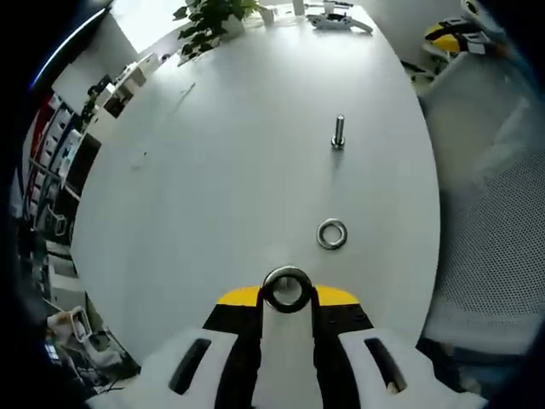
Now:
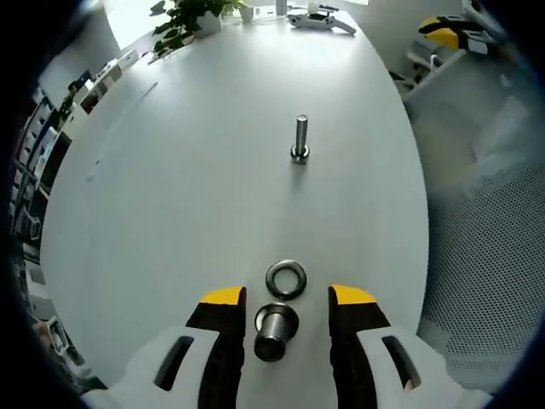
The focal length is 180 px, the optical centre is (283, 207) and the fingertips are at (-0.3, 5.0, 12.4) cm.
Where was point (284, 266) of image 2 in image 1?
[330, 223]
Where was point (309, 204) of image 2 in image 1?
[345, 187]
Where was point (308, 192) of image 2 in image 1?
[345, 176]
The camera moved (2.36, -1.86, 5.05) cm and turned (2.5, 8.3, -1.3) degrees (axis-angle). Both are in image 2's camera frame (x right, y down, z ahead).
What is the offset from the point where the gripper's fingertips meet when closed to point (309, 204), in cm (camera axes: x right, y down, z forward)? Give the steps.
In image 1: (345, 187)
Lens distortion: too large to triangulate
Estimated depth ≈ 17.4 cm
Right of the camera = (x - centre x) · depth / focal length = (309 - 283) · 17.4 / 180 = 2.5 cm
Down from the camera = (y - centre y) · depth / focal length = (204 - 207) · 17.4 / 180 = -0.3 cm
From the fingertips = (right, down, depth) - fingertips = (2.5, -0.3, 17.4) - (-0.3, 5.0, 12.4) = (2.8, -5.3, 5.0) cm
Would the fingertips close on that exact spot? no
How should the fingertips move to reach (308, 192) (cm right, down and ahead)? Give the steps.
In image 1: (345, 176)
Lens distortion: too large to triangulate
Estimated depth ≈ 17.8 cm
Right of the camera = (x - centre x) · depth / focal length = (308 - 283) · 17.8 / 180 = 2.5 cm
Down from the camera = (y - centre y) · depth / focal length = (192 - 207) · 17.8 / 180 = -1.5 cm
From the fingertips = (right, down, depth) - fingertips = (2.5, -1.5, 17.8) - (-0.3, 5.0, 12.4) = (2.8, -6.5, 5.4) cm
Would the fingertips close on that exact spot? no
